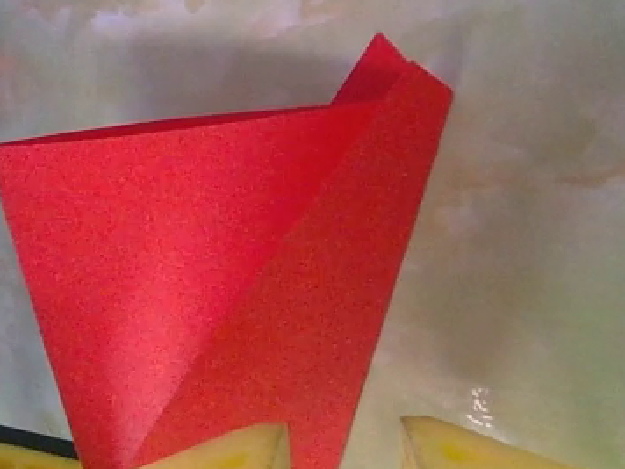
For pixel (353, 28) and pixel (336, 459), whose distance to the camera is larger?
Answer:
pixel (336, 459)
For pixel (162, 295) and pixel (318, 123), whose distance to the camera is larger?
Answer:
pixel (162, 295)
For pixel (139, 343) and pixel (352, 64), whose distance to the camera is larger?
Answer:
pixel (139, 343)
How far does pixel (462, 229) lie from the point of view of this shot? Give it in centimeters.
Answer:
9.6cm
Any idea how far pixel (353, 28) is from pixel (336, 459)? Give it in centimeters.
Answer:
7.4cm
What is the direct line distance between pixel (162, 295) and pixel (139, 343)? Give it in centimeters.
Answer:
1.2cm
